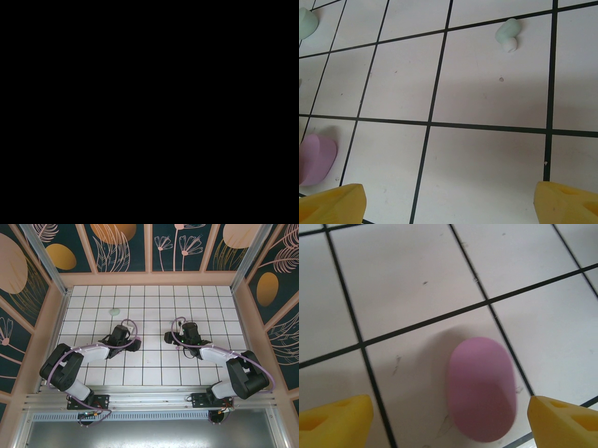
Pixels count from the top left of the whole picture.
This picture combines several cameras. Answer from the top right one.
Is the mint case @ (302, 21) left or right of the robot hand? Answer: From what I can see, left.
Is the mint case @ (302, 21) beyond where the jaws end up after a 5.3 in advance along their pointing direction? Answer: Yes
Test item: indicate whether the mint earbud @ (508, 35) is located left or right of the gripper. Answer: From what I can see, right.
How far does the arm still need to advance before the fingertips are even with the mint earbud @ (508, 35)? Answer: Roughly 11.0 cm.
